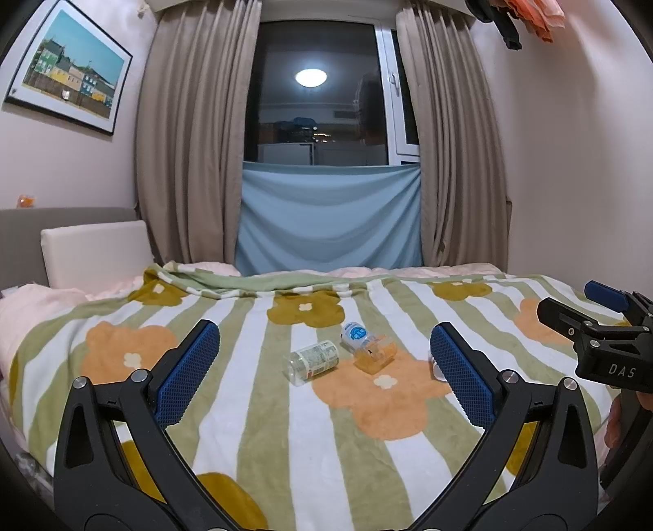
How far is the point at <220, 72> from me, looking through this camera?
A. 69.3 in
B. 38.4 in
B.
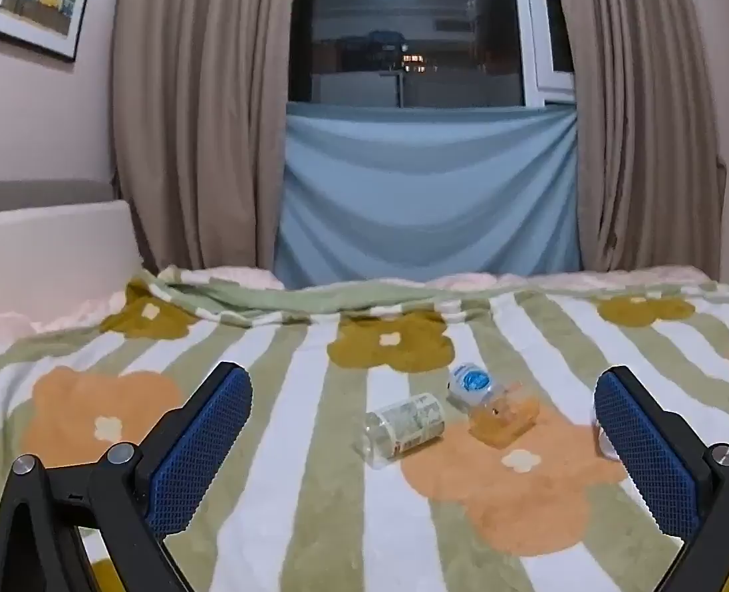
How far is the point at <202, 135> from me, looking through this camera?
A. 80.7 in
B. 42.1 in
B.
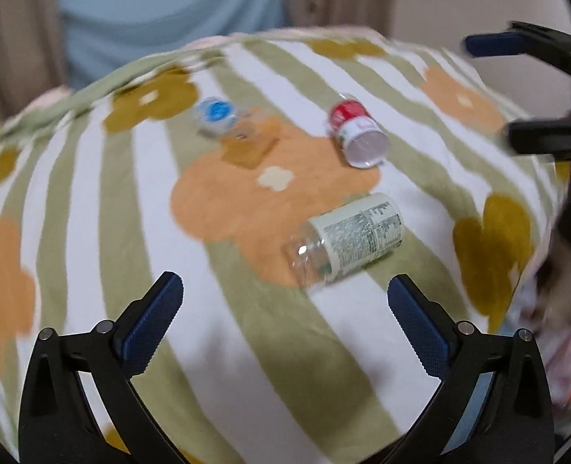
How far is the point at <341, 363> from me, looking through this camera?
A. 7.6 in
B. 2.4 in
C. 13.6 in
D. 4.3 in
A.
